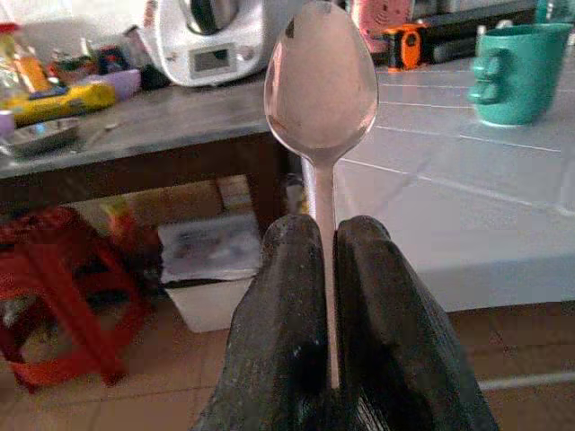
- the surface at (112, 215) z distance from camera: 1.264 m
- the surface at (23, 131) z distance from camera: 0.747 m
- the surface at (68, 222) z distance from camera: 0.992 m
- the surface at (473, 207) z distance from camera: 0.275 m
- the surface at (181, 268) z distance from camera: 1.081 m
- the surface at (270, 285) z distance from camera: 0.068 m
